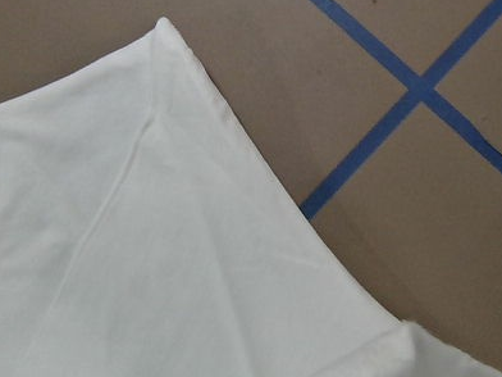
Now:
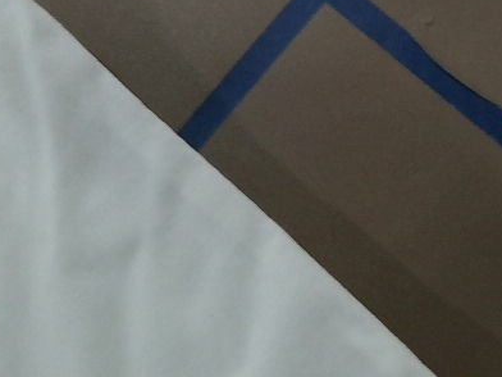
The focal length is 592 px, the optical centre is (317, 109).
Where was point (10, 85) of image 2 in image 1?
[230, 141]
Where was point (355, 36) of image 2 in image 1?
[439, 123]
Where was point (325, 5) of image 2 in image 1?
[421, 104]
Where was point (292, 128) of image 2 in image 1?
[398, 177]
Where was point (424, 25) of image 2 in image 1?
[481, 118]
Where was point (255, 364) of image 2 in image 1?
[373, 316]
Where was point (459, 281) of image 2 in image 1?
[498, 275]
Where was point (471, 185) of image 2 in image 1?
out of view
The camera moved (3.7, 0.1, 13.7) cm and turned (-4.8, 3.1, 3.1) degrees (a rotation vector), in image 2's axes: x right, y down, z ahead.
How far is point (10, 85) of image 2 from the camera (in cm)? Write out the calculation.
Same point in image 1: (230, 141)
Lens distortion: small
Without the rotation = (230, 141) rotated by (4.8, -3.1, -3.1) degrees = (198, 97)
Disparity in x = 198 - 10 = 188 px
Pixels from centre = 198 - 317 = -119 px
Depth = (focal length * move right - pixels from centre * move ahead) / disparity = (592 * 3.7 - (-119) * 13.7) / 188 = (2190.4 - (-1630.3)) / 188 = 3820.7 / 188 = 20.3 cm
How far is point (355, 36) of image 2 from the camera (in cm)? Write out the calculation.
Same point in image 1: (439, 123)
Lens distortion: small
Without the rotation = (439, 123) rotated by (4.8, -3.1, -3.1) degrees = (405, 68)
Disparity in x = 405 - 355 = 50 px
Pixels from centre = 405 - 317 = 88 px
Depth = (focal length * move right - pixels from centre * move ahead) / disparity = (592 * 3.7 - 88 * 13.7) / 50 = (2190.4 - 1205.6) / 50 = 984.8 / 50 = 19.7 cm
